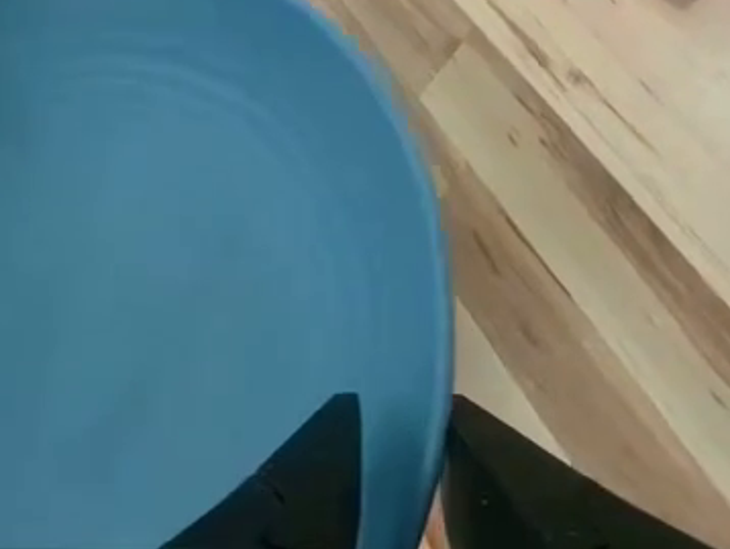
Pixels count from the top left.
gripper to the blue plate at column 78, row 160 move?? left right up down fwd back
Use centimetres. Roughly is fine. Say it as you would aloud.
Eight centimetres left / three centimetres up / seven centimetres forward.
